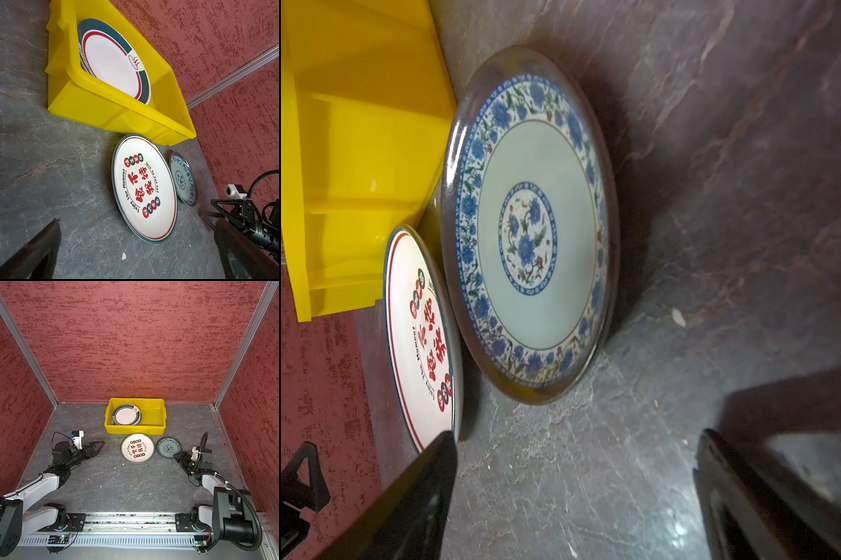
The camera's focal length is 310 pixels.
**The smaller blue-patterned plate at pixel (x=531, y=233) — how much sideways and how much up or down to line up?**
left 0.7 inches, up 1.3 inches

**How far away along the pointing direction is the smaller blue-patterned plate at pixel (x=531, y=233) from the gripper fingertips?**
3.5 inches

